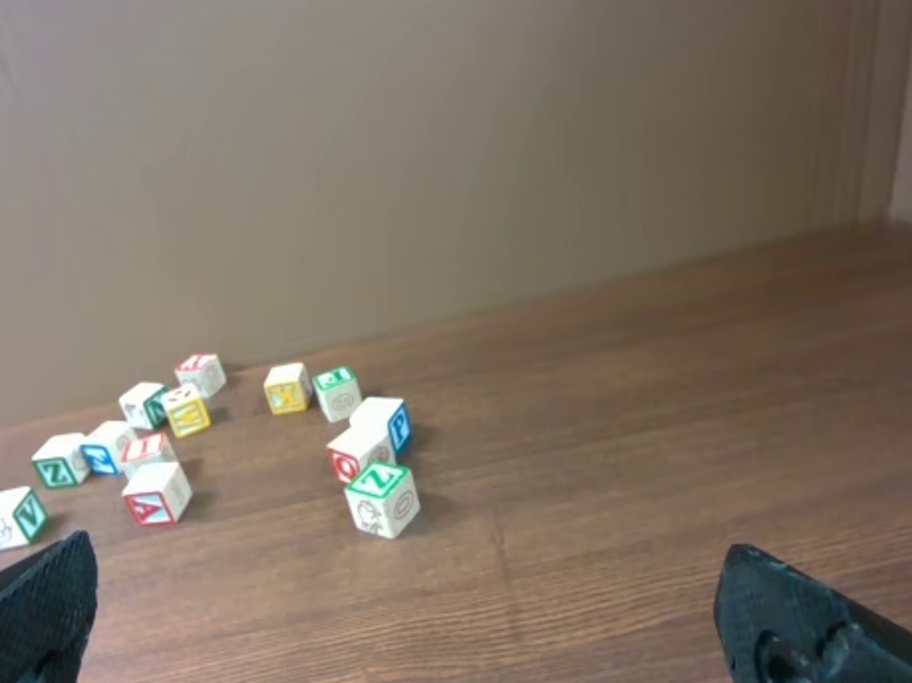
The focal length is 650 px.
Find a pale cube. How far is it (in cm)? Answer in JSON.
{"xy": [384, 505], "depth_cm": 37.1}
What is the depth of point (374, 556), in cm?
36.9
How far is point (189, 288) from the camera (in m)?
0.61
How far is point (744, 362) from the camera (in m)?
0.47
